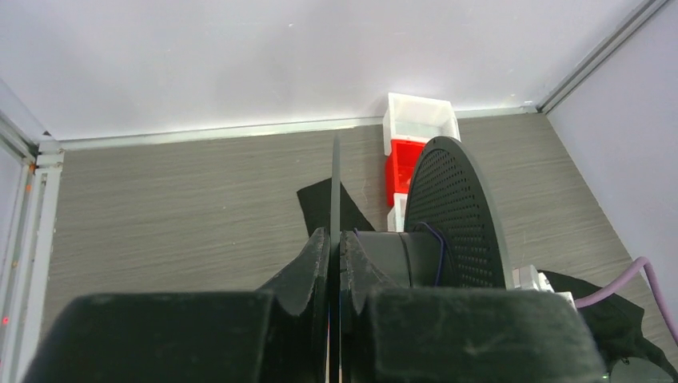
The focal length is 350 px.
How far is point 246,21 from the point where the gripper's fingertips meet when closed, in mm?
493

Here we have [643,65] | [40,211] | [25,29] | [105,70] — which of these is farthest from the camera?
[643,65]

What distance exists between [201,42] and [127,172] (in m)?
0.281

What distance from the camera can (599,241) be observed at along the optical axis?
2.484 ft

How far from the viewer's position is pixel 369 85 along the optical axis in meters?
0.720

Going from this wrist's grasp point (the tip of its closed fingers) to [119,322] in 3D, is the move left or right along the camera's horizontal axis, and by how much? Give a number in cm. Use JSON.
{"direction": "left", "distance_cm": 1.8}

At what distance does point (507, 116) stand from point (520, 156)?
12.4cm

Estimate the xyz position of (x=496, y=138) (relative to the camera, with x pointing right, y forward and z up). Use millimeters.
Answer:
(389, 847, 136)

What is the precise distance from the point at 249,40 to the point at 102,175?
1.195ft

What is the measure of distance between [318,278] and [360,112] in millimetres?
735

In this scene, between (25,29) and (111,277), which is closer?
(25,29)

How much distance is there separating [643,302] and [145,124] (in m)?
1.069

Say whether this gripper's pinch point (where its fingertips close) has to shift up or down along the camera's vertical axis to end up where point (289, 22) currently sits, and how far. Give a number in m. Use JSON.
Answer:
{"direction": "up", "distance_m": 0.291}

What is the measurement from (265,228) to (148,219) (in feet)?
0.669

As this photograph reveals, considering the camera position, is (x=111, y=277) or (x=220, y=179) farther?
(x=220, y=179)

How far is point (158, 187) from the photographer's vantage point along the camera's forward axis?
631 millimetres

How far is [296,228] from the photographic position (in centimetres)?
64.4

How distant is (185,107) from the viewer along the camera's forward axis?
0.652 metres

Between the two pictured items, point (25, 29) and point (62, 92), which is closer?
point (25, 29)

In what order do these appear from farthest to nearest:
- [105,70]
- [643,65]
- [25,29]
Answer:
[643,65] > [105,70] > [25,29]

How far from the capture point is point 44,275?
0.534 m

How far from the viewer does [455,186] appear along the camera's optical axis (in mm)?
175

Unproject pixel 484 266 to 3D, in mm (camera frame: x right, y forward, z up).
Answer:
(62, 147, -31)

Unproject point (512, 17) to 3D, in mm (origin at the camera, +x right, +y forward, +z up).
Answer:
(325, 642, 330)

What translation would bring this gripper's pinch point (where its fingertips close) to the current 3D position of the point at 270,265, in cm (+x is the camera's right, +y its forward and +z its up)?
(-11.7, 45.5, -10.8)

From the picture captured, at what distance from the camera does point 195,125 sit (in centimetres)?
70.5

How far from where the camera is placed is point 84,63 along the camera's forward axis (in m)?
0.528
